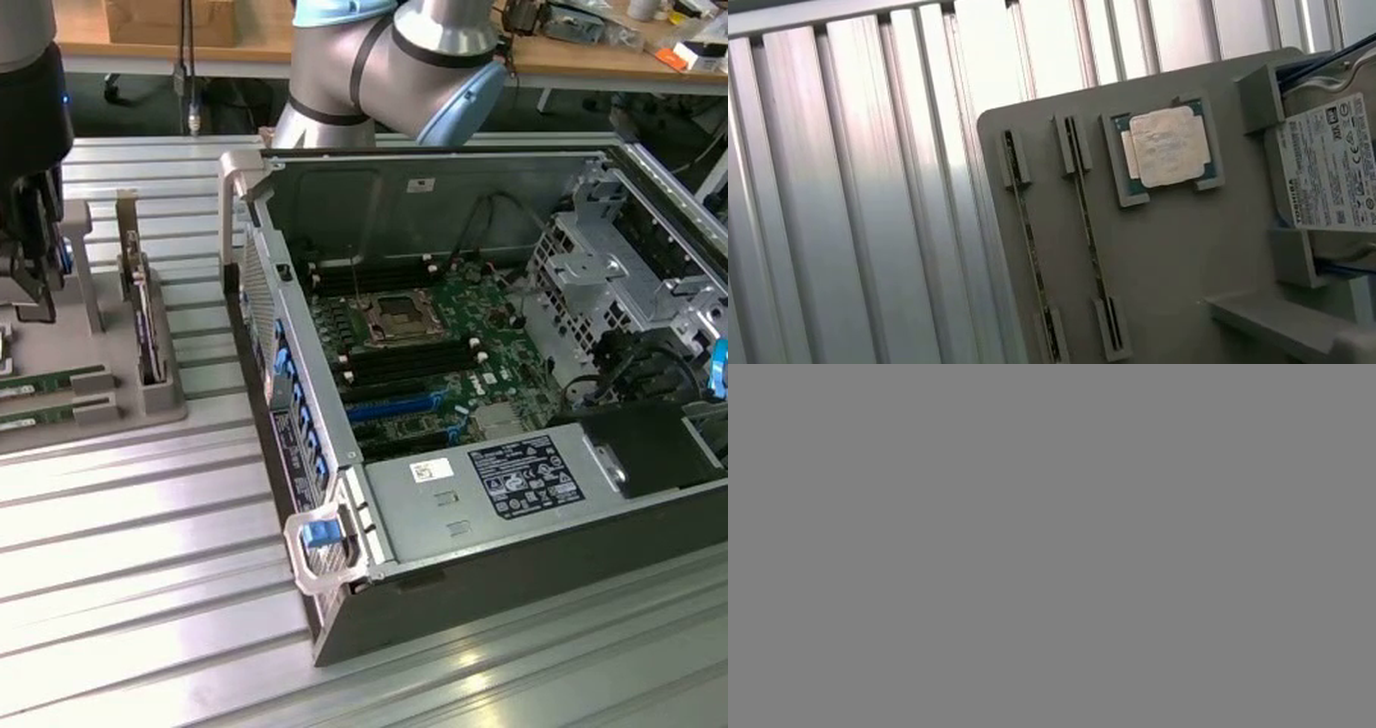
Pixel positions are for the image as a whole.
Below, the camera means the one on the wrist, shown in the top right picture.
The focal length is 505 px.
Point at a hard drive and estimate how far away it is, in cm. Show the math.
Pixel: (1357, 168)
Opposite edges: (1354, 46), (1354, 270)
Apparent size = 270 - 46 = 224 px
True size: about 10.6 cm
Distance from the camera = focal length * true size / apparent size = 505 * 10.6 / 224 = 23.9 cm
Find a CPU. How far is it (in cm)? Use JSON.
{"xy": [1166, 149], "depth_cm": 29.3}
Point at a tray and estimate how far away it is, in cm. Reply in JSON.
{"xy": [1191, 275], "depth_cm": 30.8}
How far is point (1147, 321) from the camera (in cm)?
30.7
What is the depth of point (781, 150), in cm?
30.8
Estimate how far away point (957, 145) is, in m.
0.310
